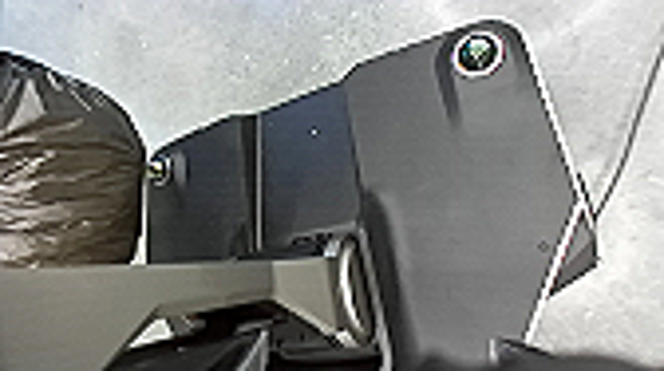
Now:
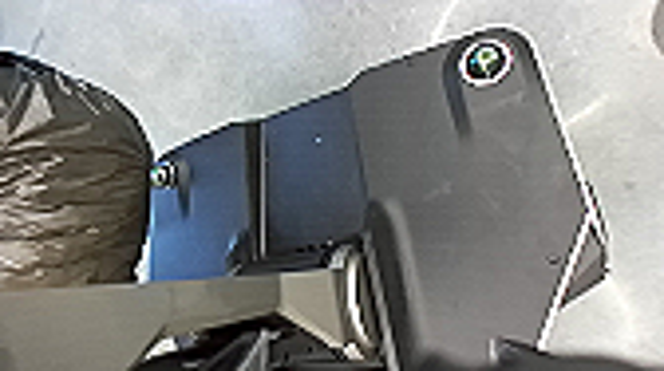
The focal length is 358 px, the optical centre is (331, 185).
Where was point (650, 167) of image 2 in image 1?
[643, 157]
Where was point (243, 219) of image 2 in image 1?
[239, 211]
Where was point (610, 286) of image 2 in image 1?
[605, 275]
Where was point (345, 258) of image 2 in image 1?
[339, 247]
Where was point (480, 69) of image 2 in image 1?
[472, 60]
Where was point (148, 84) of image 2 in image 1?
[146, 81]
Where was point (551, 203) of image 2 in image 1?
[542, 191]
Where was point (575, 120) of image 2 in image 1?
[569, 111]
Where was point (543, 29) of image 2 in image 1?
[537, 21]
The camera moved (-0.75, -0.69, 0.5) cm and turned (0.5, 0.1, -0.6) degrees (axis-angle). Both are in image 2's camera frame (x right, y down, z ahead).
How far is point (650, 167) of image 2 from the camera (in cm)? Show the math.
Same point in image 1: (643, 157)
Lens distortion: small
With the camera's turn undone = (643, 157) rotated by (-0.5, -0.1, 0.6) degrees = (642, 163)
Disparity in x = 642 - 650 = -8 px, too small to triangulate
Estimated depth: about 56.7 cm
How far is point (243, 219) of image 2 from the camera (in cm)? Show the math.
Same point in image 1: (239, 211)
Lens distortion: small
With the camera's turn undone = (239, 211) rotated by (-0.5, -0.1, 0.6) degrees = (238, 213)
Disparity in y = 213 - 219 = -6 px, too small to triangulate
Estimated depth: about 52.9 cm
